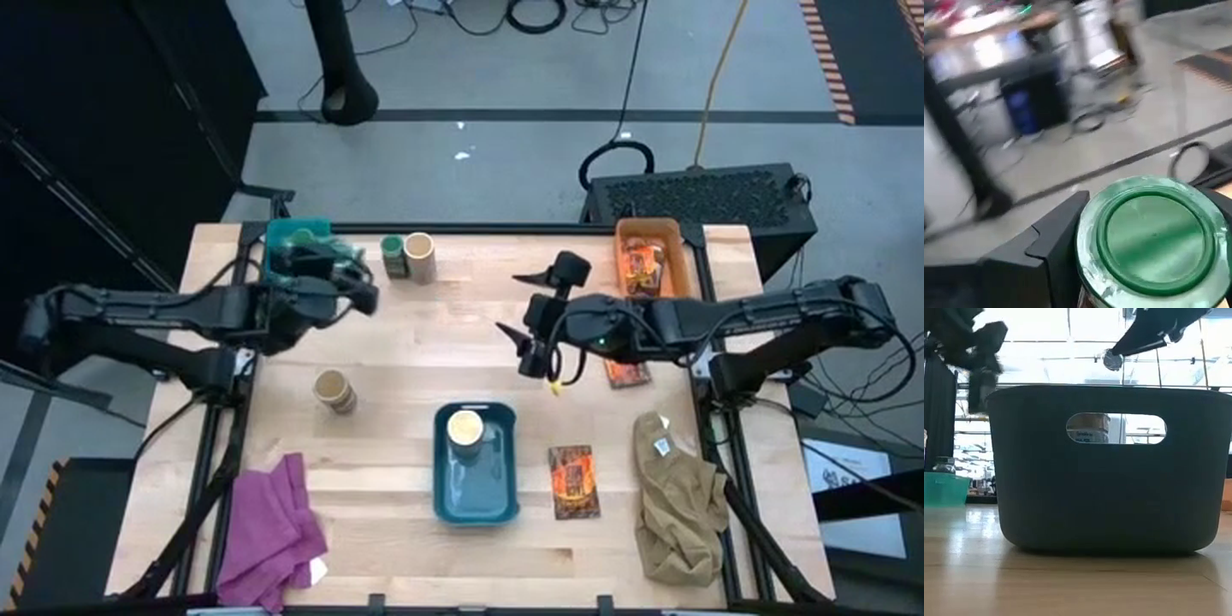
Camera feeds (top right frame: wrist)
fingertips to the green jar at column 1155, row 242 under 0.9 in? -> No.
